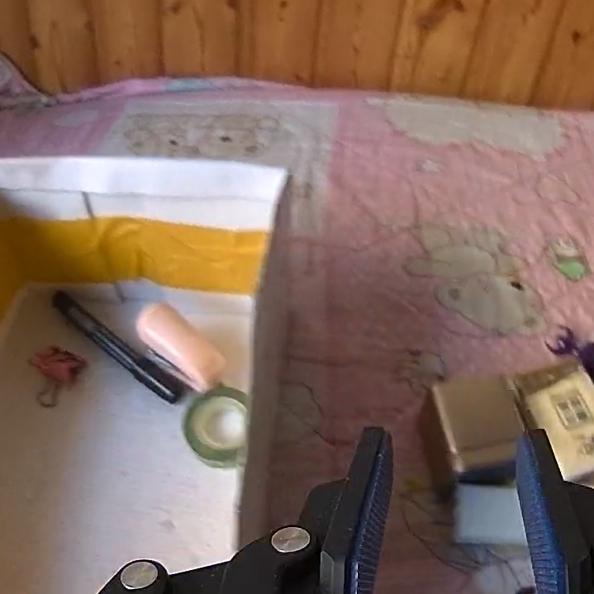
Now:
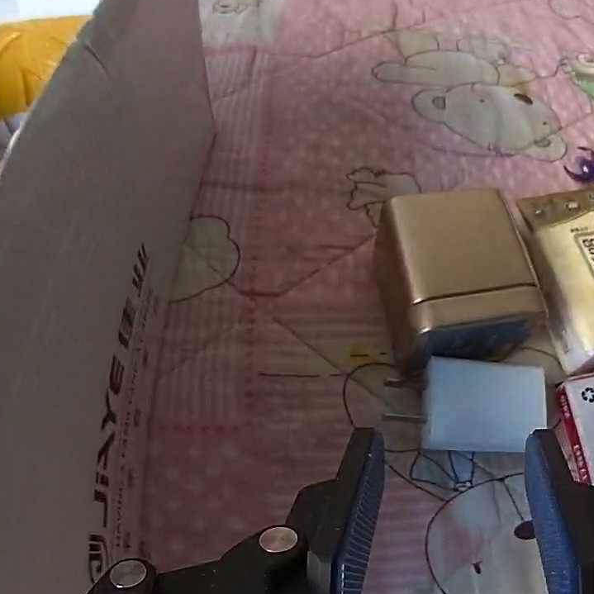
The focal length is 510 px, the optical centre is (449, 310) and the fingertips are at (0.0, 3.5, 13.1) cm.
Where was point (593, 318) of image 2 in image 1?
[564, 455]
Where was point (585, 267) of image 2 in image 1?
[559, 421]
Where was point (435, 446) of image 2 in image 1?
[462, 540]
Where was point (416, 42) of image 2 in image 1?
[435, 238]
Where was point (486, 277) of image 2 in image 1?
[495, 434]
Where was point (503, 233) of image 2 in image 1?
[505, 406]
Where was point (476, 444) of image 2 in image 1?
[489, 538]
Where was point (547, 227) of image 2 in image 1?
[533, 394]
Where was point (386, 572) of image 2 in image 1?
out of view
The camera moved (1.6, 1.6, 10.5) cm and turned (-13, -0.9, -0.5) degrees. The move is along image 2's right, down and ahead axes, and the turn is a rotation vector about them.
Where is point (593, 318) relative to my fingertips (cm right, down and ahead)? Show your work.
Match in image 1: (564, 455)
Lens distortion: too large to triangulate
Estimated depth ~ 19.4 cm
Right of the camera = (x - centre x) * depth / focal length = (593 - 449) * 19.4 / 510 = 5.5 cm
Down from the camera = (y - centre y) * depth / focal length = (318 - 310) * 19.4 / 510 = 0.3 cm
Offset = (right, down, depth) - fingertips = (5.5, 0.3, 19.4) - (0.0, 3.5, 13.1) = (5.5, -3.2, 6.3) cm
Between the fingers? no
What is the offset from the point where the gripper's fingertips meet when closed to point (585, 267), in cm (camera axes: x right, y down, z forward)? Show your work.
Match in image 1: (559, 421)
Lens distortion: too large to triangulate
Estimated depth ~ 20.2 cm
Right of the camera = (x - centre x) * depth / focal length = (585 - 449) * 20.2 / 510 = 5.4 cm
Down from the camera = (y - centre y) * depth / focal length = (267 - 310) * 20.2 / 510 = -1.7 cm
Offset = (right, down, depth) - fingertips = (5.4, -1.7, 20.2) - (0.0, 3.5, 13.1) = (5.4, -5.2, 7.1) cm
Between the fingers? no
